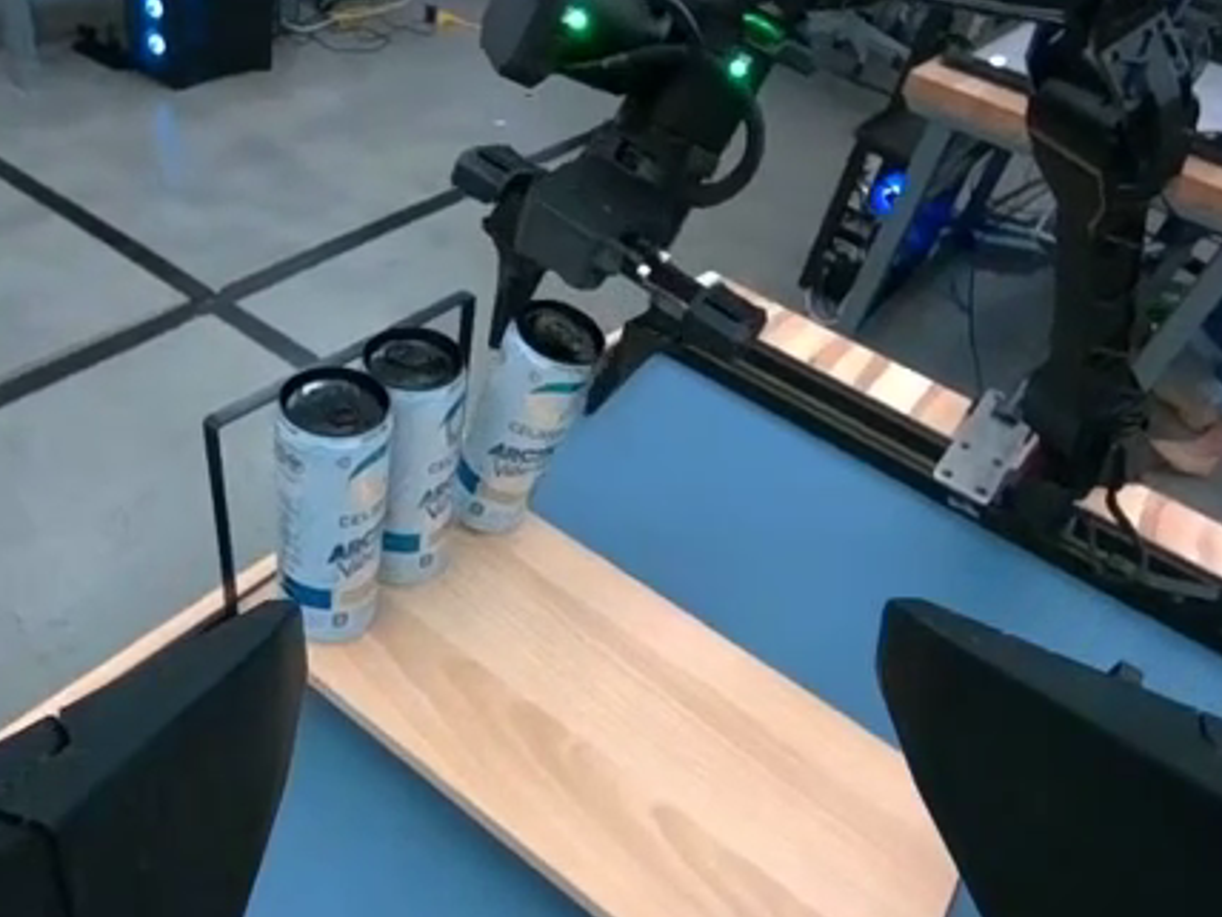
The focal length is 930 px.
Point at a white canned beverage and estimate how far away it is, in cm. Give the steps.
Pixel: (332, 432)
Endpoints: (281, 505), (384, 505)
Span in the image = 384 - 281 = 103 px
Actual span: about 5.1 cm
Depth = focal length * actual span / span in the image = 930 * 5.1 / 103 = 46.0 cm
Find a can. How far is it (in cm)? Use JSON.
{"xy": [415, 355], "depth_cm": 49.7}
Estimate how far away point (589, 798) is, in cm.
49.2
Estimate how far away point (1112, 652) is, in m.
0.71
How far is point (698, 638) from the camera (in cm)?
58.9
